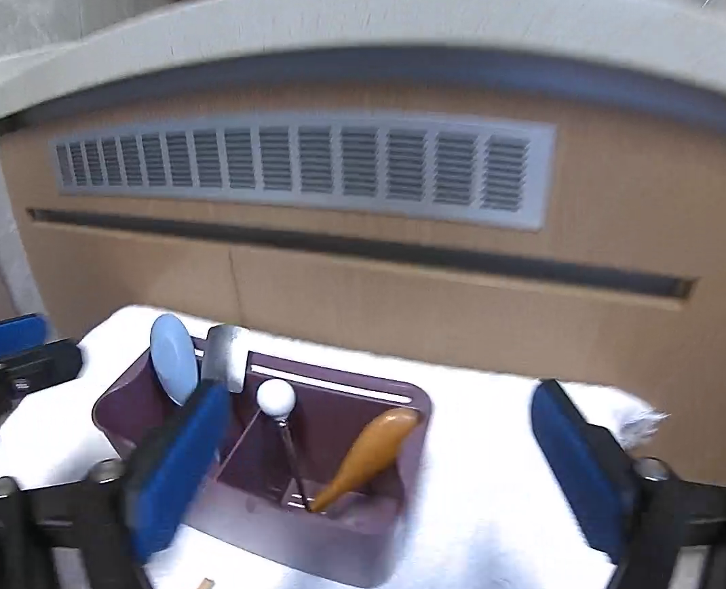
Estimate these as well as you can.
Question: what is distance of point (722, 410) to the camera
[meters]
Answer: 0.325 m

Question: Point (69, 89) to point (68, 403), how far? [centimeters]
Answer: 33.8 cm

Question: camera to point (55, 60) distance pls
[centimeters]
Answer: 32.3 cm

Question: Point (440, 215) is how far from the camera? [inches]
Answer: 12.7 in

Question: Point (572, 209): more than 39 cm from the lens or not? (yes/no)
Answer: no

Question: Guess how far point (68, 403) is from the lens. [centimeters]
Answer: 33.7 cm

